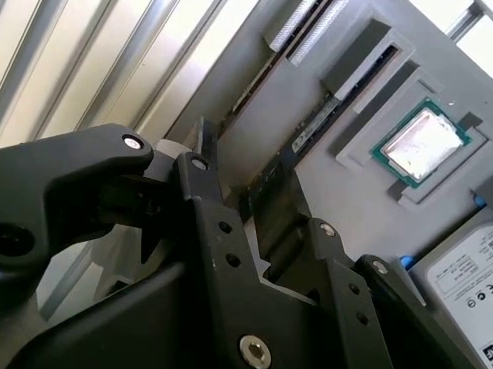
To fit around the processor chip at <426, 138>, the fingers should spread 36 mm.
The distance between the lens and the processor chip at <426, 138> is 193 mm.
